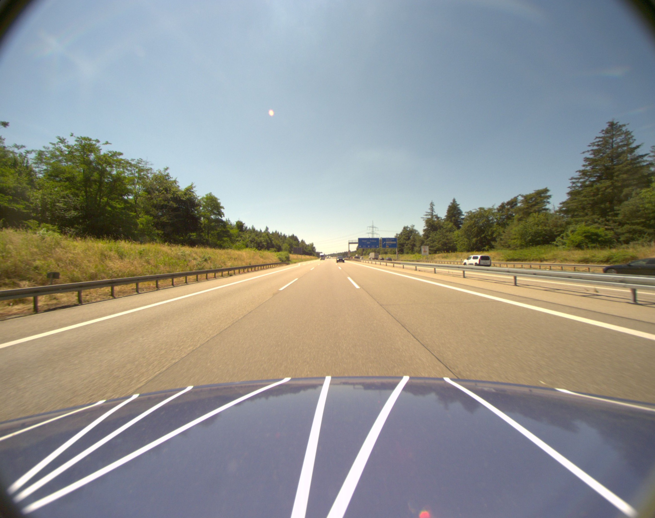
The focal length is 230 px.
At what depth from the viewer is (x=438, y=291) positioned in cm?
1013

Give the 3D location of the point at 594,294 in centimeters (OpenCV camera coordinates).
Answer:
(949, 118, 822)

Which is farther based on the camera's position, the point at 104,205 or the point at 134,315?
the point at 104,205

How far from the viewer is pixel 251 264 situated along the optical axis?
33.4 meters

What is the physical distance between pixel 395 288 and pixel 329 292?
3223 mm

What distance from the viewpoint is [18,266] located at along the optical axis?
9.35m

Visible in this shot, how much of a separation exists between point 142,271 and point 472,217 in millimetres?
79651

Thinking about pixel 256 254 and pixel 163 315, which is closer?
pixel 163 315

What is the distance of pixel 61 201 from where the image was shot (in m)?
25.4

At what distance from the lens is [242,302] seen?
881 cm

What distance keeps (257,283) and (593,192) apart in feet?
190

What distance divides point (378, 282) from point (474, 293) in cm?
565

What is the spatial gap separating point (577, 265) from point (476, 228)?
4663cm

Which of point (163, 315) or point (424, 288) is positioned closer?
point (163, 315)

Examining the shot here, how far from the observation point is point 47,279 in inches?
388

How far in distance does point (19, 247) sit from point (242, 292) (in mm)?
9619

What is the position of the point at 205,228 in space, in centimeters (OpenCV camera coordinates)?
(-2323, -623, 4348)

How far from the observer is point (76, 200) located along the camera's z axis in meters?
25.5

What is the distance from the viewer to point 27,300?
7391 millimetres

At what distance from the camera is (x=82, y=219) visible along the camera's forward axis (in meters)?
22.5

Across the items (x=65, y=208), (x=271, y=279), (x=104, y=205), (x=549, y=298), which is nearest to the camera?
(x=549, y=298)

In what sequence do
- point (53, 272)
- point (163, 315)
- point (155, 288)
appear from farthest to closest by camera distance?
point (155, 288)
point (53, 272)
point (163, 315)

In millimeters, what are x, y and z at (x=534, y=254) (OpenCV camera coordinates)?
(29150, -963, 32640)
